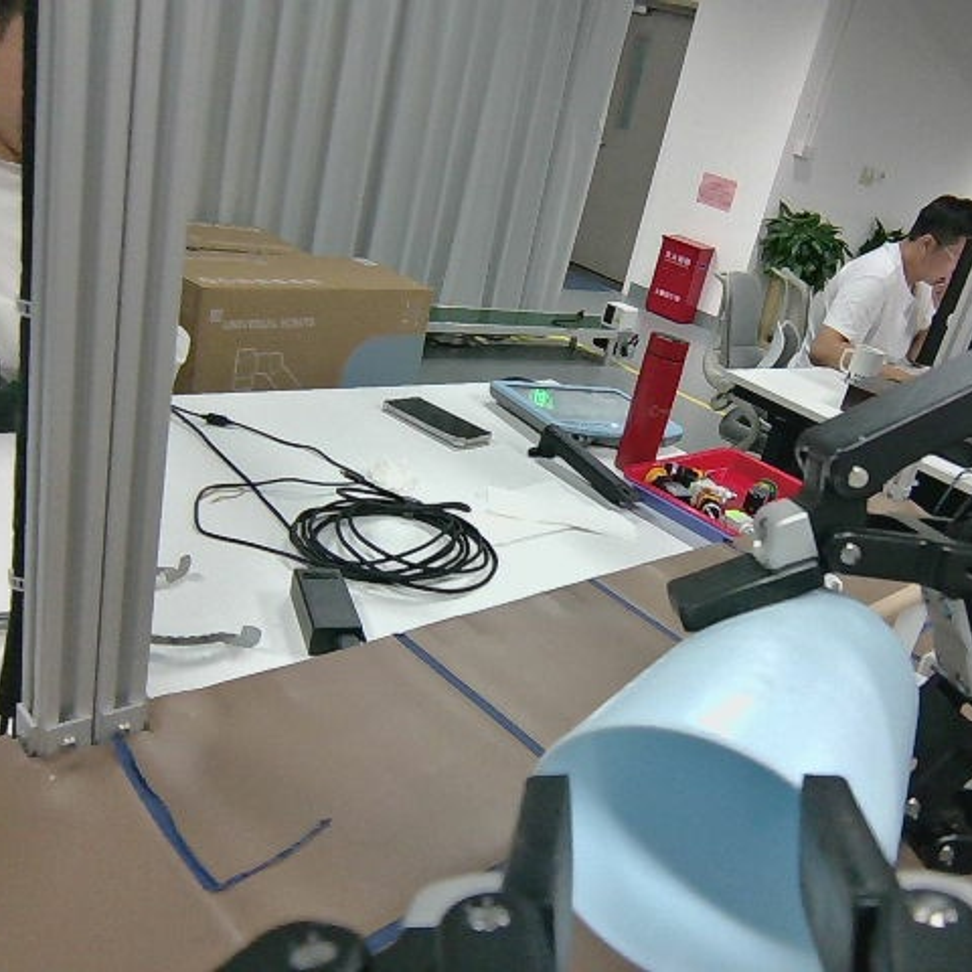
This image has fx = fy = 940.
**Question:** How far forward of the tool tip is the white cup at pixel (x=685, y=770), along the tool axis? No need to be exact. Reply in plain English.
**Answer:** The forward distance from the fingertips along the gripper's pointing direction to the white cup at pixel (x=685, y=770) is 0.04 metres.

